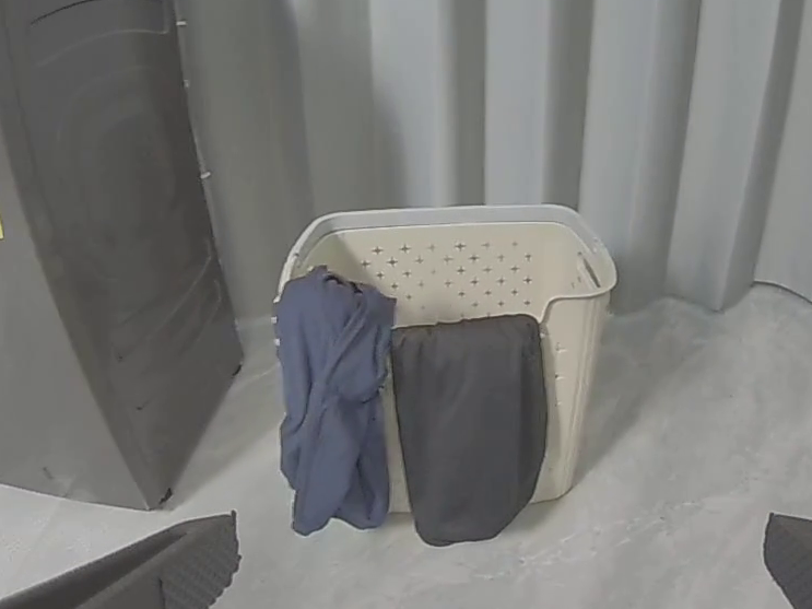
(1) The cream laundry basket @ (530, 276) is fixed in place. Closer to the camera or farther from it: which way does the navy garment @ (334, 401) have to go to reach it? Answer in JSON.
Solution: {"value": "farther"}
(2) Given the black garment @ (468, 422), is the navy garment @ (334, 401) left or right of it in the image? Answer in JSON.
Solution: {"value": "left"}
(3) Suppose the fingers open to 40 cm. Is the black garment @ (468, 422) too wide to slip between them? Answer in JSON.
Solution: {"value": false}
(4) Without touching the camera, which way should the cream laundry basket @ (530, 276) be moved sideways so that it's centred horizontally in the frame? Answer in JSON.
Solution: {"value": "left"}
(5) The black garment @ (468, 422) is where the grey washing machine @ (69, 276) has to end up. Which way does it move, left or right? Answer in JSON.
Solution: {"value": "right"}
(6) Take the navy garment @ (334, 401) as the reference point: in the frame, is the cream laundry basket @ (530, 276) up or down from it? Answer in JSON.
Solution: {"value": "up"}
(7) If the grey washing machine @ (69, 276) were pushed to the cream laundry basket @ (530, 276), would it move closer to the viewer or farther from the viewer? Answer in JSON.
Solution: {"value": "farther"}
